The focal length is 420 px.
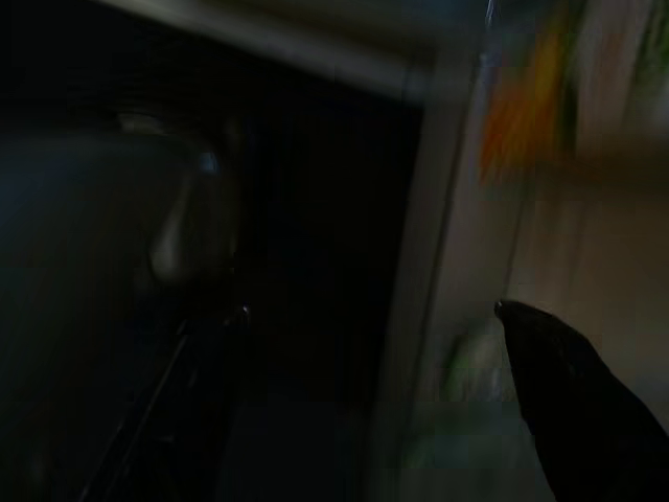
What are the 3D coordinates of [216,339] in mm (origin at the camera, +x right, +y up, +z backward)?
(-24, -19, -84)

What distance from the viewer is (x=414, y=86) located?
0.53 meters

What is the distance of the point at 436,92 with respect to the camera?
0.52m

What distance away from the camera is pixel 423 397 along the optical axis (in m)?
0.53

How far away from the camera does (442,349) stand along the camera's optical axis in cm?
52.4

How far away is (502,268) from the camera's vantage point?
50.6cm

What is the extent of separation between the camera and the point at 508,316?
0.318 ft

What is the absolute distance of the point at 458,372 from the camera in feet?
1.72

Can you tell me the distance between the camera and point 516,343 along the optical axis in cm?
9.4

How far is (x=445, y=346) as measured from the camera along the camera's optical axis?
52.3 cm

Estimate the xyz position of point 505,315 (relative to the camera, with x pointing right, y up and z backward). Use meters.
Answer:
(0.040, -0.016, -0.099)

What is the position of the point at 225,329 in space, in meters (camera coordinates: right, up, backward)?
(-0.023, -0.017, -0.088)
